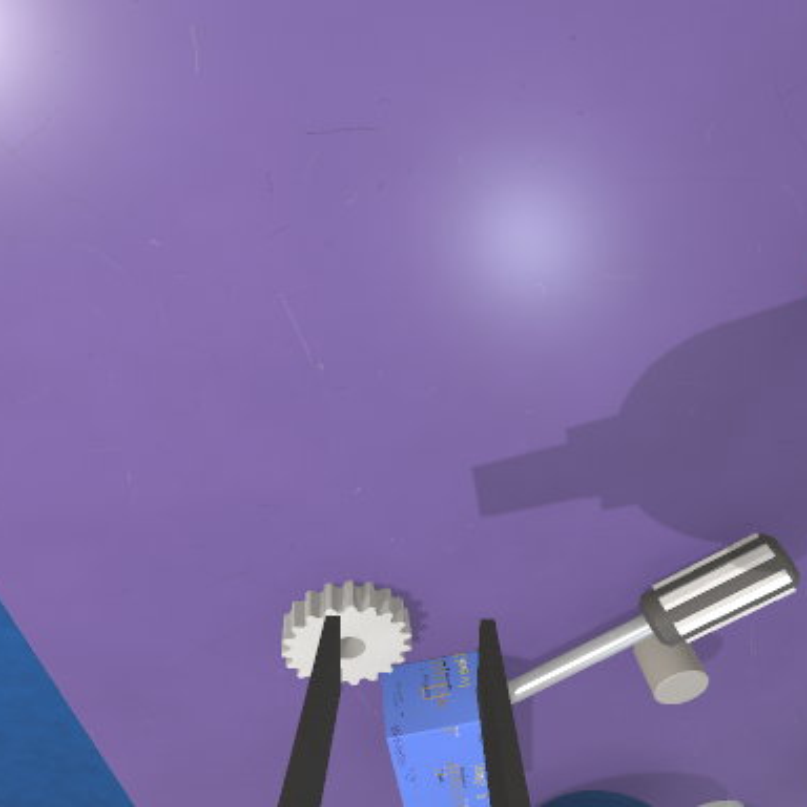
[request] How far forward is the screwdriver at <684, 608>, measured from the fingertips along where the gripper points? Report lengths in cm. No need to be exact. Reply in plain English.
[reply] 10cm along the approach axis.
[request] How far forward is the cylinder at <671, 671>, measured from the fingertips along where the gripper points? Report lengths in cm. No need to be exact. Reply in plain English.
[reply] 11cm along the approach axis.
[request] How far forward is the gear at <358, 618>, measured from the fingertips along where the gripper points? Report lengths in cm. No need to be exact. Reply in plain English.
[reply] 8cm along the approach axis.
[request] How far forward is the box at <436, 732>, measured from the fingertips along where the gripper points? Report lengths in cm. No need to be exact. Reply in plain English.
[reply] 9cm along the approach axis.
